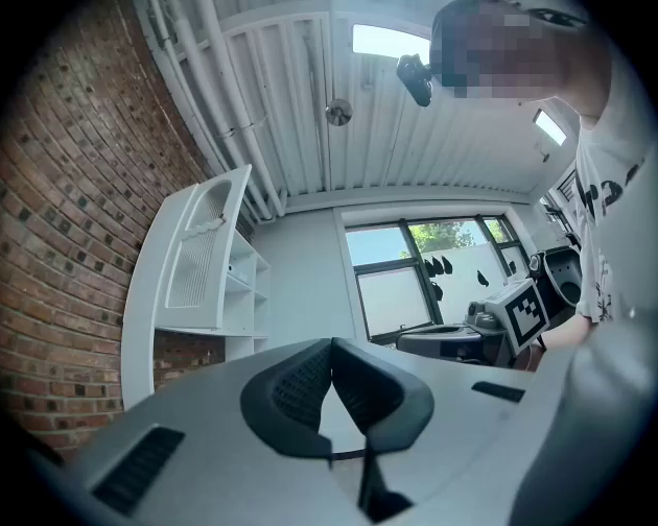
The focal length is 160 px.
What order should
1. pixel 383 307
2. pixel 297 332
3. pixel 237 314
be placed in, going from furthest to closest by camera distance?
1. pixel 383 307
2. pixel 297 332
3. pixel 237 314

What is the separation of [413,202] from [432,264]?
0.959 meters

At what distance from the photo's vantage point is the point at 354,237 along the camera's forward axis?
2.273 metres

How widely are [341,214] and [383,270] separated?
94.0 cm

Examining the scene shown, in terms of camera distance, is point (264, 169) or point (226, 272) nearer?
point (226, 272)

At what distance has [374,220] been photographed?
2289mm

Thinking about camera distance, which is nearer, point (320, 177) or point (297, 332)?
point (297, 332)

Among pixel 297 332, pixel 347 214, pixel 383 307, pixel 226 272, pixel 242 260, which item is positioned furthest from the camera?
pixel 347 214

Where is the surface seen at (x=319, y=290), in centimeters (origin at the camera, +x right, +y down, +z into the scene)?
(-10.3, 28.7, 161.4)

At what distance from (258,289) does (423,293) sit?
198.5 centimetres

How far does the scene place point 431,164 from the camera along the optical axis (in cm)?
172.7

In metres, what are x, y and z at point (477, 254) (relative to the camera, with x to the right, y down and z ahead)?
(2.530, -0.146, 2.075)

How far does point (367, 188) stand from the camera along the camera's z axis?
81.39 inches

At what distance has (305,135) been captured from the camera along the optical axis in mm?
1352

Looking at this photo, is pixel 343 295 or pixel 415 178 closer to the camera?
pixel 343 295

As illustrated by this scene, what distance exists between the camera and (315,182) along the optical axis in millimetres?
1939

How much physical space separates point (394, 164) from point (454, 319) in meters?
2.222

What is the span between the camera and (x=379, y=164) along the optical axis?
5.733ft

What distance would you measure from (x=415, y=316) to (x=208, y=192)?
7.431 ft

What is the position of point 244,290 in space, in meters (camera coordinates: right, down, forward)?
(-0.636, 0.211, 1.108)

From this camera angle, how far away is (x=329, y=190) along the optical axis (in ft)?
6.768

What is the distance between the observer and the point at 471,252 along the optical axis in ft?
6.884

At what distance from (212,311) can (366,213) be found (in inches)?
83.33
